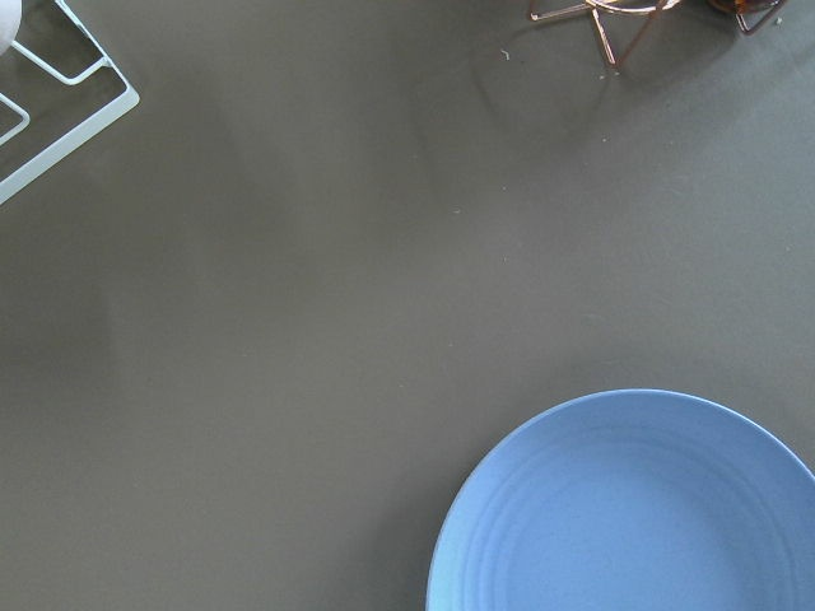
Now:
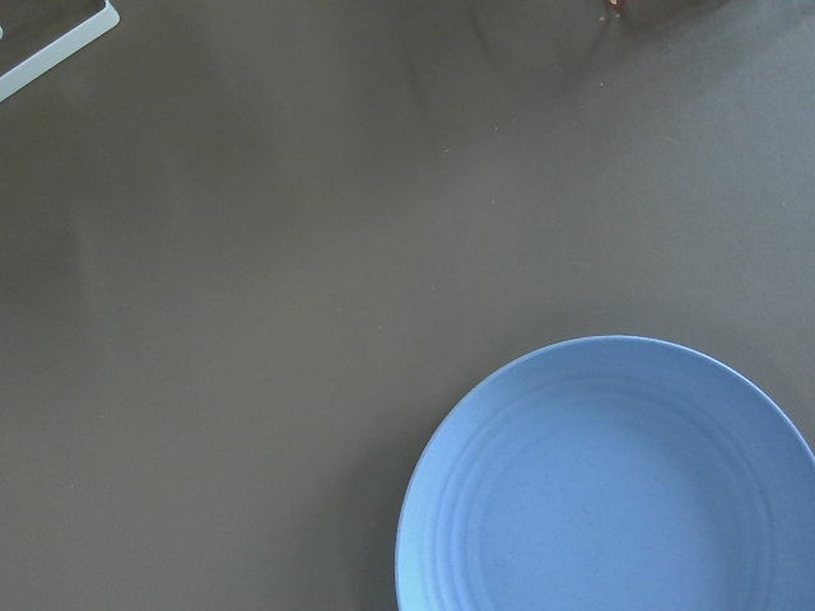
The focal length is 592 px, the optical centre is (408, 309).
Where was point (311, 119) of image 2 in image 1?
[326, 186]
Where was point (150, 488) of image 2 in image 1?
[185, 552]
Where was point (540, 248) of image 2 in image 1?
[552, 302]
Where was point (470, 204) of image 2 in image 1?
[483, 262]
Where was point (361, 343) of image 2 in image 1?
[383, 402]
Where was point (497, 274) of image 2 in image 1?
[512, 329]
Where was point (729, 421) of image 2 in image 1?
[745, 468]
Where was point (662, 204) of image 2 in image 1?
[669, 254]
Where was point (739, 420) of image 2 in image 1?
[755, 467]
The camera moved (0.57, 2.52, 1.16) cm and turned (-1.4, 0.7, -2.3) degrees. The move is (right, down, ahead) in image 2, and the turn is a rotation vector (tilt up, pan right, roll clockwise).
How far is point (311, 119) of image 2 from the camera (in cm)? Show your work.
In image 1: (326, 186)
Lens distortion: small
Corrected for the turn = (326, 186) rotated by (1.4, -0.7, 2.3) degrees = (323, 167)
Parallax in y = 167 - 119 = 48 px
Pixels from centre = 167 - 309 = -142 px
Depth = (focal length × move down - pixels from centre × move ahead) / parallax = (592 × 2.52 - (-142) × 1.16) / 48 = (1491.84 - (-164.72)) / 48 = 1656.56 / 48 = 34.5 cm
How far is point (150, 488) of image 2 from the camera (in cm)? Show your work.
In image 1: (185, 552)
Lens distortion: small
Corrected for the turn = (185, 552) rotated by (1.4, -0.7, 2.3) degrees = (170, 527)
Parallax in y = 527 - 488 = 39 px
Pixels from centre = 527 - 309 = 218 px
Depth = (focal length × move down - pixels from centre × move ahead) / parallax = (592 × 2.52 - 218 × 1.16) / 39 = (1491.84 - 252.88) / 39 = 1238.96 / 39 = 31.8 cm
